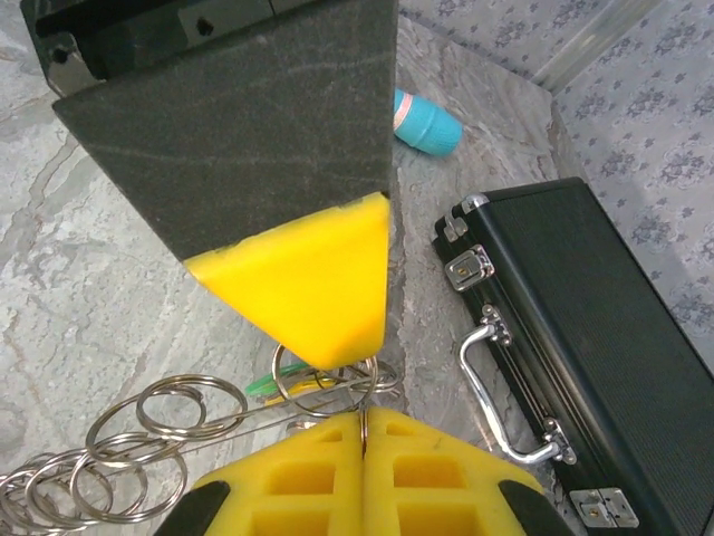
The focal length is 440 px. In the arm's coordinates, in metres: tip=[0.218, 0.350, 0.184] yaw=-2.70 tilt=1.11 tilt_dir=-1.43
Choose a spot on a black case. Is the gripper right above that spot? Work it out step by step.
Black case: at (602, 335)
Spot straight below the gripper: (189, 503)
Gap right in the picture ≈ 0.280 m
Gap up in the picture ≈ 0.122 m
Picture right, in the arm's axes = (cos(yaw), sin(yaw)) = (cos(-2.70), sin(-2.70)) = (-0.904, -0.427)
Picture up, in the arm's axes = (-sin(yaw), cos(yaw)) = (0.427, -0.904)
Move = gap right · picture right + gap up · picture up = 0.280 · (-0.904, -0.427) + 0.122 · (0.427, -0.904) = (-0.201, -0.230) m
Target = tip + move = (0.218, 0.350) + (-0.201, -0.230) = (0.017, 0.120) m
Distance to move = √((-0.201)² + (-0.230)²) = 0.305 m
Lined up (within 0.02 m)? 0.305 ≥ 0.02, so no
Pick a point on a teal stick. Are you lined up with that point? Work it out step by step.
Teal stick: at (427, 123)
Spot straight below the gripper: (189, 503)
Gap right in the picture ≈ 0.144 m
Gap up in the picture ≈ 0.316 m
Picture right, in the arm's axes = (cos(yaw), sin(yaw)) = (cos(-2.70), sin(-2.70)) = (-0.904, -0.427)
Picture up, in the arm's axes = (-sin(yaw), cos(yaw)) = (0.427, -0.904)
Move = gap right · picture right + gap up · picture up = 0.144 · (-0.904, -0.427) + 0.316 · (0.427, -0.904) = (0.005, -0.347) m
Target = tip + move = (0.218, 0.350) + (0.005, -0.347) = (0.223, 0.003) m
Distance to move = √(0.005² + (-0.347)²) = 0.347 m
Lined up (within 0.02 m)? 0.347 ≥ 0.02, so no
